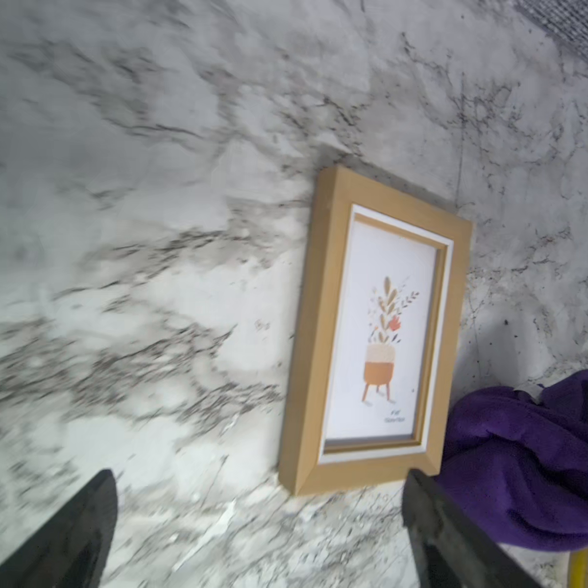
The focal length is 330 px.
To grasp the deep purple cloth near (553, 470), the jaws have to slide right.
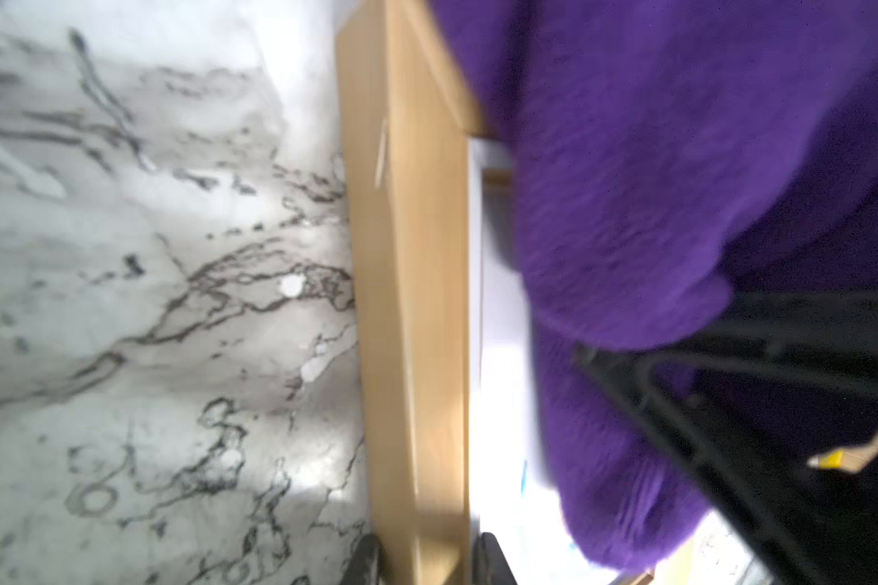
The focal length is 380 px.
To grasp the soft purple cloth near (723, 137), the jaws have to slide right.
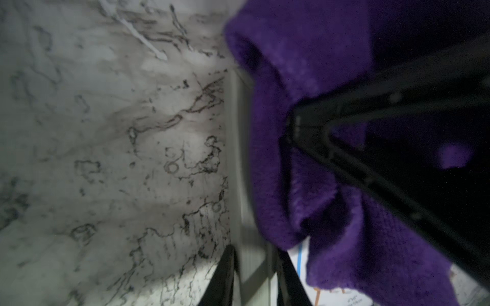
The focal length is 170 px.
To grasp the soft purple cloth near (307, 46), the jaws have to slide right.
